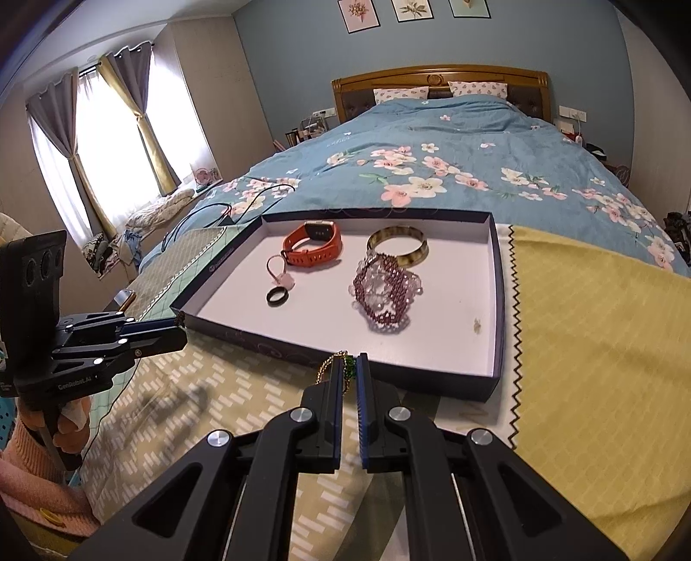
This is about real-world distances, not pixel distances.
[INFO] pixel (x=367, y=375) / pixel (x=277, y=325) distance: 14.5 centimeters
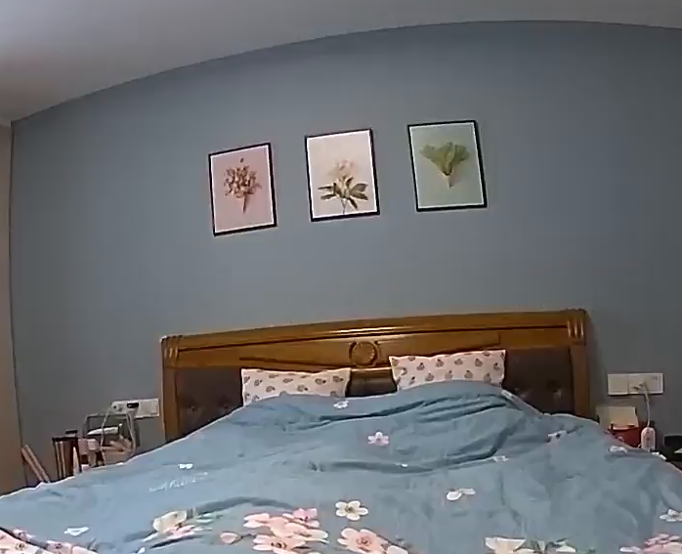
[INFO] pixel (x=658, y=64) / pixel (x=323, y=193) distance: 172.0 centimeters
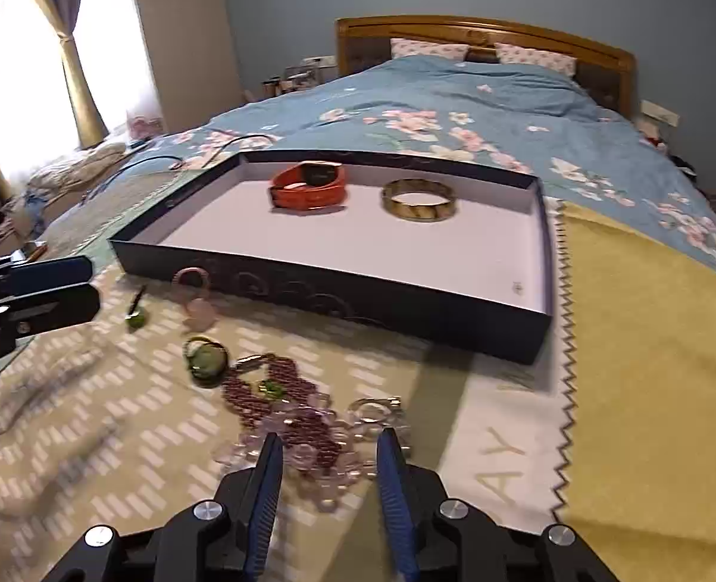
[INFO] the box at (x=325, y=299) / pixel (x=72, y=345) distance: 17.8 centimeters
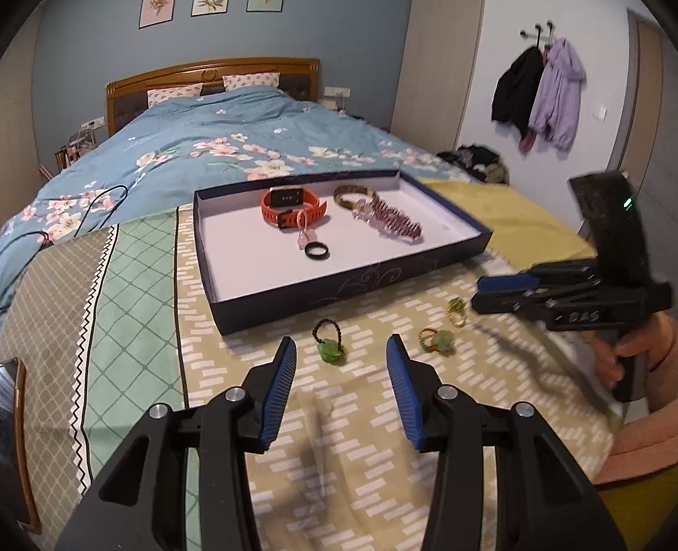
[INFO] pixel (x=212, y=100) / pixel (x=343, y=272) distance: 193.3 centimeters
